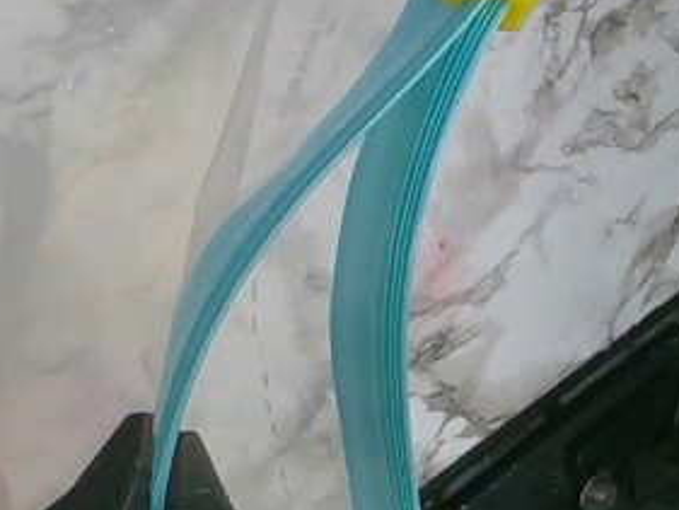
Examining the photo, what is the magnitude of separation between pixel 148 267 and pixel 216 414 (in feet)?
0.224

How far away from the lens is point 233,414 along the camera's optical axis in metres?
0.365

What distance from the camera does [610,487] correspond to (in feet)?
1.728

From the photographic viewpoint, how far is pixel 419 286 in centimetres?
41.7

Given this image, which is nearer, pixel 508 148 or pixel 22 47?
pixel 22 47

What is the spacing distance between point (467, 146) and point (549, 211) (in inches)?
2.60

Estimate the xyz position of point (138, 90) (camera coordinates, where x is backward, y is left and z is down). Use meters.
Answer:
(-0.315, 0.067, -0.055)

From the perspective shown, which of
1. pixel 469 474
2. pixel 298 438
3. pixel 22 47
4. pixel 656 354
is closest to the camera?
pixel 22 47

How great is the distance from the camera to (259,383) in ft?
1.218

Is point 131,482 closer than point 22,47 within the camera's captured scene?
Yes

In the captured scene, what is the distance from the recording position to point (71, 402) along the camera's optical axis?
1.045 ft

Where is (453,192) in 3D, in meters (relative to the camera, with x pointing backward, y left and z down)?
(-0.418, -0.047, -0.026)

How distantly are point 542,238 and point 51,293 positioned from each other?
9.66 inches

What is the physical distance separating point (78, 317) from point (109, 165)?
0.053 meters

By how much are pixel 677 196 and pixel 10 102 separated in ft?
1.197

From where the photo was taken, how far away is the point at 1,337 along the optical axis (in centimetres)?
29.8

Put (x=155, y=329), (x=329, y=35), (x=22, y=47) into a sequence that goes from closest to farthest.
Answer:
(x=22, y=47)
(x=155, y=329)
(x=329, y=35)

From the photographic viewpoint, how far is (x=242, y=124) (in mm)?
344

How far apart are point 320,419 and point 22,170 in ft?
0.551

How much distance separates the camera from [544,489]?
502 millimetres

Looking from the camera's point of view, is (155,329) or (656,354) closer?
(155,329)

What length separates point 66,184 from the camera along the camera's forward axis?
303mm

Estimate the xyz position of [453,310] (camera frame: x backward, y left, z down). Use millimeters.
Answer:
(-434, -49, 25)
